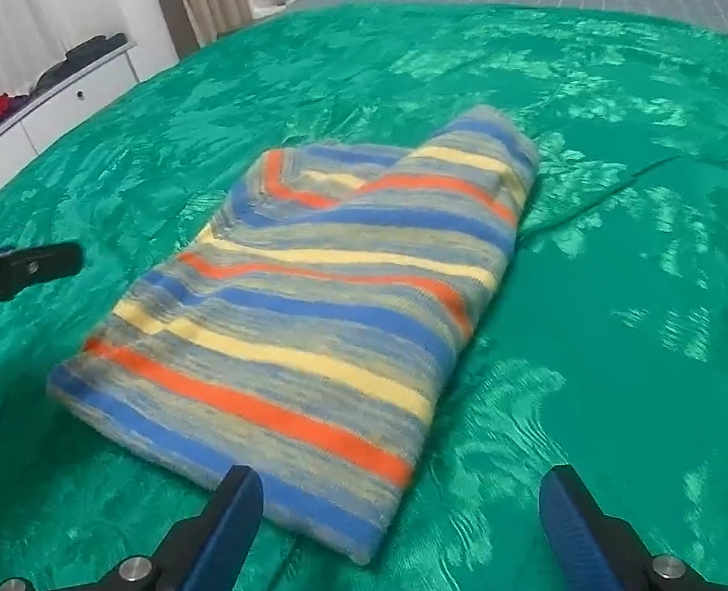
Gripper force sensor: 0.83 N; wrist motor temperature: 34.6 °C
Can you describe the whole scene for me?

A knitted item with blue, orange and yellow stripes lies loosely folded on a shiny green patterned cover. Dark gripper tips show along the bottom edge. In the background at the upper left there is a white cabinet with dark things on top.

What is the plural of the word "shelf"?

The plural of "shelf" is "shelves".

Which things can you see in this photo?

I can see a striped knitted item, a green patterned cover, a white cabinet with dark items on top, some curtain-like fabric and dark gripper tips.

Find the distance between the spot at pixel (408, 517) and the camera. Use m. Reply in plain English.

Its depth is about 0.155m.

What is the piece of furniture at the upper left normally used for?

It is normally used for storing things.

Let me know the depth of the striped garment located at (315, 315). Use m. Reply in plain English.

0.200m, roughly.

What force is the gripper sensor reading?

The gripper force sensor is reading 0.83 N.

